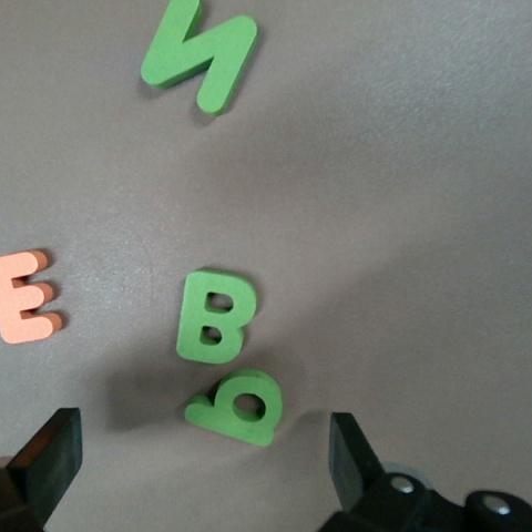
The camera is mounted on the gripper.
**Question:** Hooking the green zigzag letter near (178,55) and towing it rightward across the picture would take it which way, toward the centre or away from the centre?
**Answer:** Toward the centre.

**Question:** A vertical line starts at the photo's centre and slides sideways. To cross the green zigzag letter near (178,55) before reaching a side edge, which way should it slide, right or left?
**Answer:** Left.

